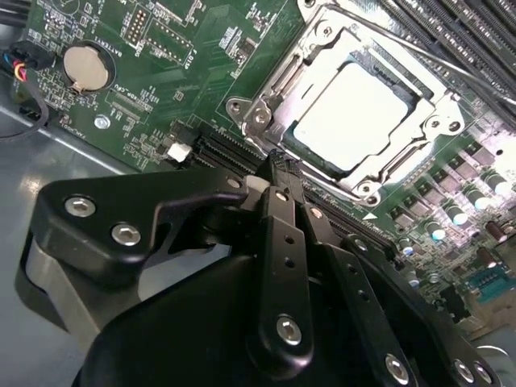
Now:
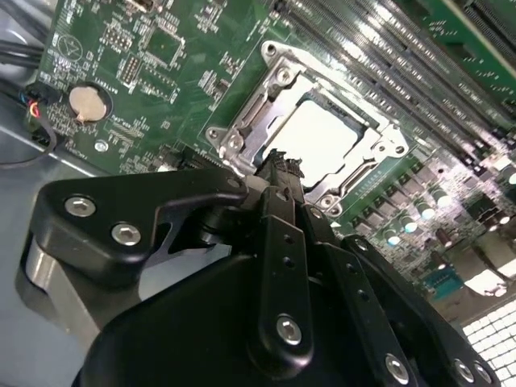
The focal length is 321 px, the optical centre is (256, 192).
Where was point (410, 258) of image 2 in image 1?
[454, 255]
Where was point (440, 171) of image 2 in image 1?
[499, 152]
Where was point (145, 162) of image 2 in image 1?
[153, 142]
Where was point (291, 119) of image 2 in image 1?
[330, 88]
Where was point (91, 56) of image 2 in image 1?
[90, 8]
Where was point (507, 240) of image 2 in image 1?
out of view
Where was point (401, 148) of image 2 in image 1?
[457, 124]
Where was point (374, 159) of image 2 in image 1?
[424, 137]
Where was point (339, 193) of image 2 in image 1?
[378, 179]
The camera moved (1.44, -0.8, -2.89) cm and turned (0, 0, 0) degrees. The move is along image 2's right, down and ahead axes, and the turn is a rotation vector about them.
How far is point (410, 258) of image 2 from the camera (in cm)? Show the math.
Same point in image 1: (454, 255)
Lens distortion: small
With the camera's turn undone = (454, 255) rotated by (0, 0, 0) degrees = (454, 255)
Parallax in x = 454 − 410 = 44 px
Pixels from centre = 454 − 256 = 198 px
Depth = (focal length × move right − pixels from centre × move ahead) ÷ parallax = (321 × 1.44 − 198 × (-2.89)) ÷ 44 = (462.24 − (-572.22)) ÷ 44 = 1034.46 ÷ 44 = 23.5 cm
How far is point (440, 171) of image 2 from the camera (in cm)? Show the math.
Same point in image 1: (499, 152)
Lens distortion: small
With the camera's turn undone = (499, 152) rotated by (0, 0, 0) degrees = (499, 152)
Parallax in x = 499 − 440 = 59 px
Pixels from centre = 499 − 256 = 243 px
Depth = (focal length × move right − pixels from centre × move ahead) ÷ parallax = (321 × 1.44 − 243 × (-2.89)) ÷ 59 = (462.24 − (-702.27)) ÷ 59 = 1164.51 ÷ 59 = 19.7 cm
